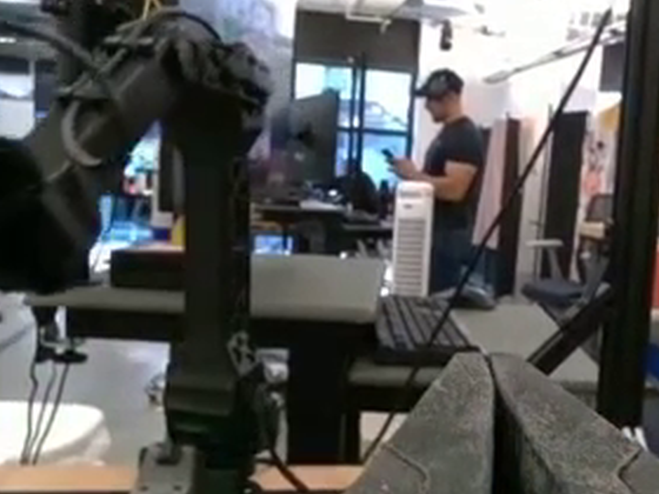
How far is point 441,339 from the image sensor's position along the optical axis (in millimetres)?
1085

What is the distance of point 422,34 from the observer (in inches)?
208.52

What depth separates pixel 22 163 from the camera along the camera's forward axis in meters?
0.380

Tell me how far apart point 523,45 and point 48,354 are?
189.28 inches

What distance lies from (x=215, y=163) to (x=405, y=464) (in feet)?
1.784

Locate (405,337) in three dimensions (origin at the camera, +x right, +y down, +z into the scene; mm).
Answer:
(111, 129, 1076)

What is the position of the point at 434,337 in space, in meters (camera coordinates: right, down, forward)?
(0.148, 0.126, 1.048)

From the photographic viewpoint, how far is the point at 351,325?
1000 millimetres

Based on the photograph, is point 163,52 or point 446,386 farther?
point 163,52

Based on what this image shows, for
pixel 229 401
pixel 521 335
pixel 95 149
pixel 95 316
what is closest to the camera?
pixel 95 149

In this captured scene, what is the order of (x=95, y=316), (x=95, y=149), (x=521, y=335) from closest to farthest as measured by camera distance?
(x=95, y=149) → (x=95, y=316) → (x=521, y=335)

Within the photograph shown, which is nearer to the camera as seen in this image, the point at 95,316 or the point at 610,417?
the point at 610,417

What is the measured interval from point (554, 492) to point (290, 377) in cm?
95.2

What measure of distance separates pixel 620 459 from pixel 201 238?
0.566 meters

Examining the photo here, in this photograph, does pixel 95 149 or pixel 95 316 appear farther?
pixel 95 316

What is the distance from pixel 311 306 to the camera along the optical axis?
3.336 feet

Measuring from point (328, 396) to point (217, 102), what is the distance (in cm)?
54.1

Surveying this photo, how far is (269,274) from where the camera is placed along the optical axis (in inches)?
49.74

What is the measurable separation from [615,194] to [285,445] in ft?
1.844

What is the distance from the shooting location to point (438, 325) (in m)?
1.099

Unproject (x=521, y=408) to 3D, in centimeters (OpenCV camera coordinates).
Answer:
(2.2, 1.8, 8.4)

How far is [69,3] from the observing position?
3.518 ft

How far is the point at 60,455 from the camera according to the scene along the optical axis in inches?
56.09
